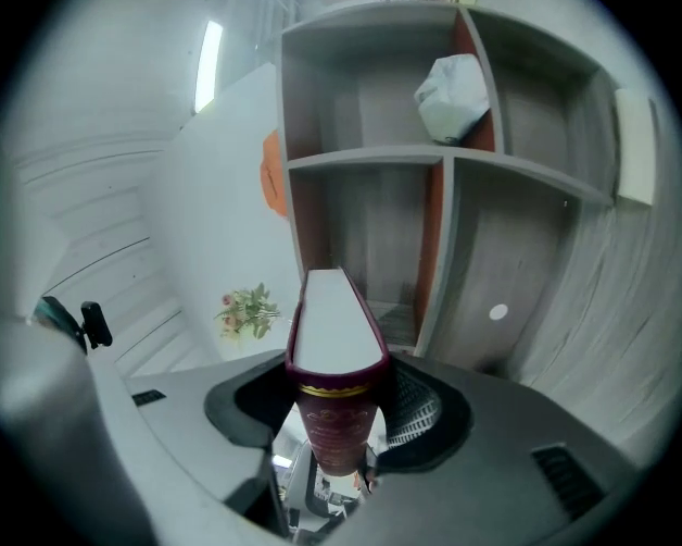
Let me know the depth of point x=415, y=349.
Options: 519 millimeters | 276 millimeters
276 millimeters

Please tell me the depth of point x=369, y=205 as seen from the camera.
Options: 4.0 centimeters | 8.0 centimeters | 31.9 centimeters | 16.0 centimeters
31.9 centimeters

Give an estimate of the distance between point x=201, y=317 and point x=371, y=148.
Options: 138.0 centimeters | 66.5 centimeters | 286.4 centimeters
138.0 centimeters

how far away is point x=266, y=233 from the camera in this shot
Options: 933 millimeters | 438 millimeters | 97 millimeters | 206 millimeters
438 millimeters

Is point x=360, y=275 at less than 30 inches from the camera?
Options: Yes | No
Yes

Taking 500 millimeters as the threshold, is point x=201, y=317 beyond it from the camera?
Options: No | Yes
Yes

